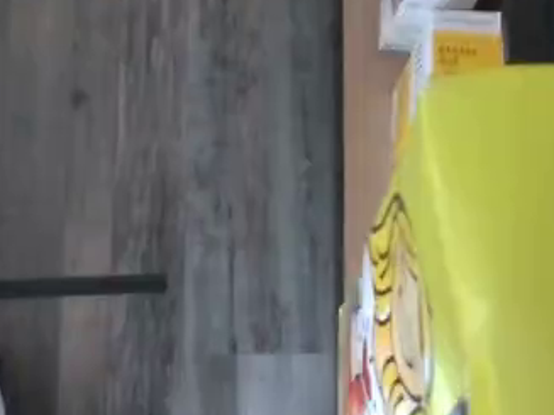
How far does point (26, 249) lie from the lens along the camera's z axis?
1.03 meters

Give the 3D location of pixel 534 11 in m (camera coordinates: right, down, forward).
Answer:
(0.092, -0.070, 0.361)

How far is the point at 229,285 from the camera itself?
3.377ft

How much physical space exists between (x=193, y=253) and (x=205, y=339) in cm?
8.8

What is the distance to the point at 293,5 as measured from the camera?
1110mm

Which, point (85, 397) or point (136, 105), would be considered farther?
point (136, 105)

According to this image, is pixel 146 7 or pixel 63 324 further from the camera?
pixel 146 7

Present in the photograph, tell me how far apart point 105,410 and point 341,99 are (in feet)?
1.31

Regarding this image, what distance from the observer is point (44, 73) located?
1.08 meters

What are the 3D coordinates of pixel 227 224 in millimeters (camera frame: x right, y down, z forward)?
(-50, 17, 1045)

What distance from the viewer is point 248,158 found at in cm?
106.3

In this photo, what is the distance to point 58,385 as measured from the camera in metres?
1.00

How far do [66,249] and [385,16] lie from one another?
1.286 feet

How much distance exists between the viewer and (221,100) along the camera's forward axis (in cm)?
107.8

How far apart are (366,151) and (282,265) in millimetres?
146

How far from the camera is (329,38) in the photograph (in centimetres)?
110.2

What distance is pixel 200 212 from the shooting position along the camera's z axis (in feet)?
3.43

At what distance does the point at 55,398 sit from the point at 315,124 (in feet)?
1.25

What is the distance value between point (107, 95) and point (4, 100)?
0.10 m

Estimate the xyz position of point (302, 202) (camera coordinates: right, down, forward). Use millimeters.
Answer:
(26, -5, 1055)
